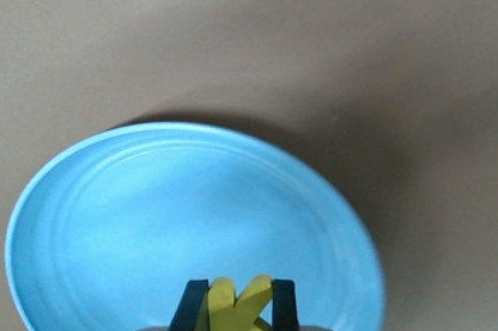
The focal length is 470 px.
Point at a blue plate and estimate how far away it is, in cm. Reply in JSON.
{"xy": [149, 207], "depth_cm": 24.4}
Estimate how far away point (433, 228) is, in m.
0.242
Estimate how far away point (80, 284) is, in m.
0.263
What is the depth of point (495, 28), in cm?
20.4
